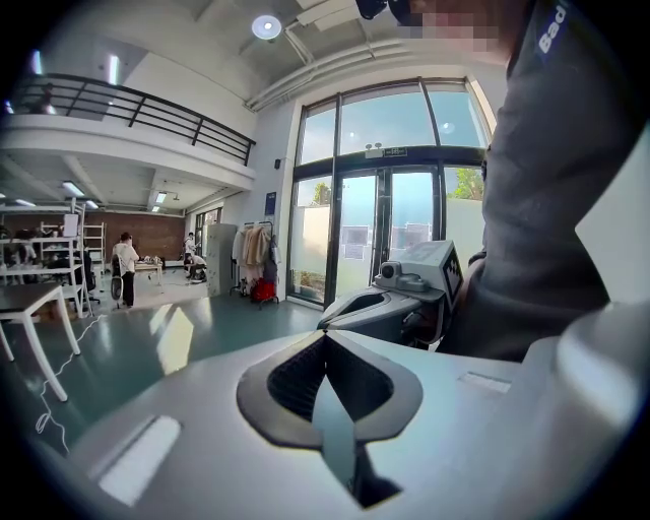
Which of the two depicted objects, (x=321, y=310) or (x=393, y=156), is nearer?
(x=393, y=156)

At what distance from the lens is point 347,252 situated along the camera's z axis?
2365 mm

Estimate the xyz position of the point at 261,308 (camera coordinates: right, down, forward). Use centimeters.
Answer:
(-105.5, 87.3, 241.3)

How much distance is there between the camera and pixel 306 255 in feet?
9.029

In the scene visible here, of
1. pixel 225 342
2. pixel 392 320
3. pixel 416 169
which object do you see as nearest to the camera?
pixel 392 320

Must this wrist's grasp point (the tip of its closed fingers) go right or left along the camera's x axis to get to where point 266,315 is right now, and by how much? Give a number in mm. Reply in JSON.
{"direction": "left", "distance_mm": 898}

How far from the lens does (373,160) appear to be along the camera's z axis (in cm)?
205.5

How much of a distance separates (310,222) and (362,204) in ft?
3.175

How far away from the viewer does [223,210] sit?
3558 mm

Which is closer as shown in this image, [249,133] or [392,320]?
[392,320]

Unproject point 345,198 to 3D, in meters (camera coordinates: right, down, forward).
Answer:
(0.347, -0.931, 2.354)

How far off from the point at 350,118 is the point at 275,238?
256.3cm

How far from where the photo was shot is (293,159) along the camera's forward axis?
266.0 cm

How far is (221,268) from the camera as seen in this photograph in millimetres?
2993

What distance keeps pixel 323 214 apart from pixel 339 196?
0.412 metres

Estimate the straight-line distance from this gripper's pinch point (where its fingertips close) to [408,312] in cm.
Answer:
8.1

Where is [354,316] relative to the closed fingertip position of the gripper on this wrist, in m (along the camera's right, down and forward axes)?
(0.020, 0.002, 0.024)

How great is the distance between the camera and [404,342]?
0.493 ft

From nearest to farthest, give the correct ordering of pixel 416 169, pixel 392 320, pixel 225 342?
pixel 392 320 → pixel 225 342 → pixel 416 169

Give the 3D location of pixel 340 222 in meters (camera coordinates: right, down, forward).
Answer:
(0.266, -0.540, 2.407)

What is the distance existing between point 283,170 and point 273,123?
1.404 meters

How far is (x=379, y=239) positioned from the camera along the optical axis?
2.106 metres

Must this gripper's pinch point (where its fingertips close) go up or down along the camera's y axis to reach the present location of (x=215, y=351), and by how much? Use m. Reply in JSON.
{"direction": "down", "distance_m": 0.909}

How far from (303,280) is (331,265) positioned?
70.0 centimetres

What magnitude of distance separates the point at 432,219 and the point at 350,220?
45.99 inches

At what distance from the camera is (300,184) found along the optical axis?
2.800 metres

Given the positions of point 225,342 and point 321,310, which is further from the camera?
point 321,310
